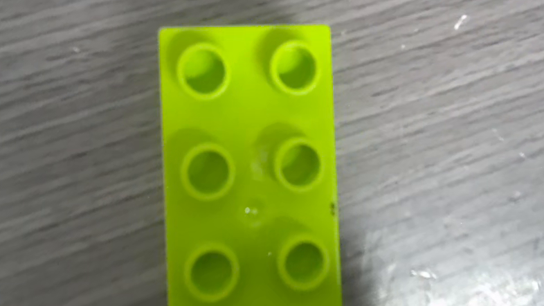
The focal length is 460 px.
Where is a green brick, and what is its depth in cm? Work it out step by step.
Position in the image: (246, 79)
Opposite edges: (165, 220), (336, 214)
Span in the image = √((336 - 165)² + (220 - 214)²) = 171 px
Actual span ≈ 2.9 cm
Distance = focal length · actual span / span in the image = 460 · 2.9 / 171 = 7.8 cm
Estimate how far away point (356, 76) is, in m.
0.106
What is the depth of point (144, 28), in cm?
9.7
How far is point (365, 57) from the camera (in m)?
0.106
